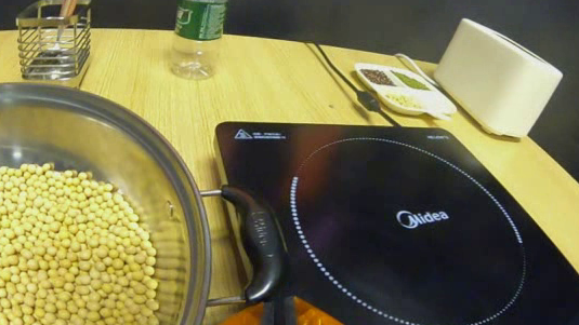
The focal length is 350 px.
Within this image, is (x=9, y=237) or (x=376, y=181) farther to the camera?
(x=376, y=181)

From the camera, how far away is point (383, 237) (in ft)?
0.714

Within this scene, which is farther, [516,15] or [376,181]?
[516,15]

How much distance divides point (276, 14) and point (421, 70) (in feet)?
1.084

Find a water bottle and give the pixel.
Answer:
(202, 5)

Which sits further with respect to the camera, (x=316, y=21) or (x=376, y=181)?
(x=316, y=21)

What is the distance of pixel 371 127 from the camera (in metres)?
0.324

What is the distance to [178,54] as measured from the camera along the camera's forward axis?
40.0 centimetres

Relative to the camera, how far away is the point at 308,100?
0.443 m

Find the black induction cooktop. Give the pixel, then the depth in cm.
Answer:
[410,233], 22.5 cm

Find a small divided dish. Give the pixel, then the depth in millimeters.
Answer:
(402, 89), 507 millimeters

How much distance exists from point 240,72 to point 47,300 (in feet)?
1.313

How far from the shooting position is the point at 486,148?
459mm

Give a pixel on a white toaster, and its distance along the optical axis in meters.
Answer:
(500, 76), 0.461 meters

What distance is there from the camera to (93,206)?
0.699ft

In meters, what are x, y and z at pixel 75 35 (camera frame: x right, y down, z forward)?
(-0.236, -0.156, 0.303)

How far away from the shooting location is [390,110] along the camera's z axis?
1.531 ft

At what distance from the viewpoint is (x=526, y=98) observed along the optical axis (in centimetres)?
44.4

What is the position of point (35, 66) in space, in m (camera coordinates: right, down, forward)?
(-0.296, -0.122, 0.308)

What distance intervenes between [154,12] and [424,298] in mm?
678

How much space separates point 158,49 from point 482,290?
1.713 feet

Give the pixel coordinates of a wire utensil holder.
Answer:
[54, 40]
